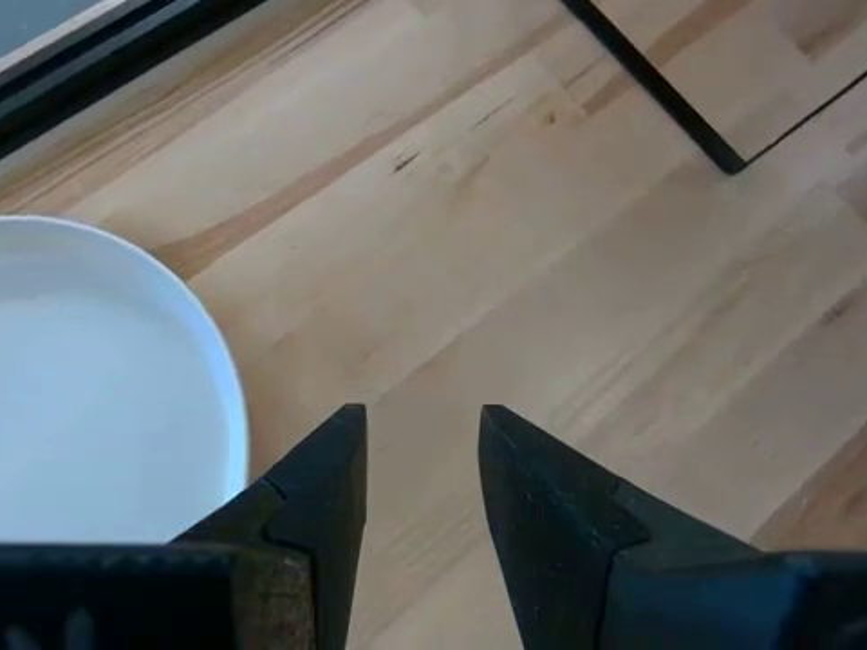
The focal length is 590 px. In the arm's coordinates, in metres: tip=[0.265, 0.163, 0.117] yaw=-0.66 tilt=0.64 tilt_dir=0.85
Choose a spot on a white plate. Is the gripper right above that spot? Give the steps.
White plate: pixel (22, 405)
Going straight down, the gripper lands at: (391, 469)
Error right in the picture ≈ -0.146 m
Error up in the picture ≈ 0.023 m
Picture right, in the arm's axes = (cos(yaw), sin(yaw)) = (cos(-0.66), sin(-0.66)) = (0.790, -0.613)
Picture up, in the arm's axes = (-sin(yaw), cos(yaw)) = (0.613, 0.790)
Move = error right × picture right + error up × picture up = -0.146 × (0.790, -0.613) + 0.023 × (0.613, 0.790) = (-0.101, 0.108) m
New position = tip + move = (0.265, 0.163) + (-0.101, 0.108) = (0.164, 0.271) m
Length of the move = √((-0.101)² + 0.108²) = 0.148 m
Lined up (within 0.02 m)? 0.148 ≥ 0.02, so no
